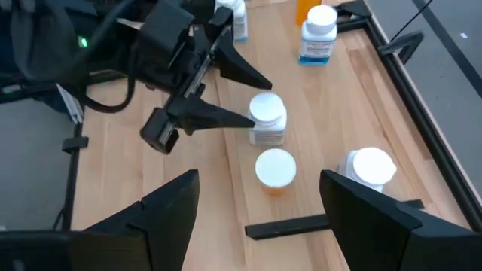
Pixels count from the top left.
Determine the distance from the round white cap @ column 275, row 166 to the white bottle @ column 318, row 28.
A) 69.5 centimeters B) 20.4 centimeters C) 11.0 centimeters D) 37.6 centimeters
B
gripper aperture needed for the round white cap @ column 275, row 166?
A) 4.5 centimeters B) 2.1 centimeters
A
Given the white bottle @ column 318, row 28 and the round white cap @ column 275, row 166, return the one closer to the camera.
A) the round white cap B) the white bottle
A
